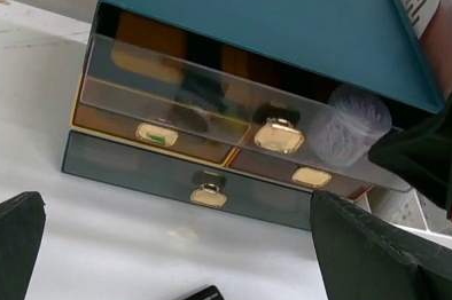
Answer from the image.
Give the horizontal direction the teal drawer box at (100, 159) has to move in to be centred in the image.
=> Right.
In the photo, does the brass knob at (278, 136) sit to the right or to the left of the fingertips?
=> Right.
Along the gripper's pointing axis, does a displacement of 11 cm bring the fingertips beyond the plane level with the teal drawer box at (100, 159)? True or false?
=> False.
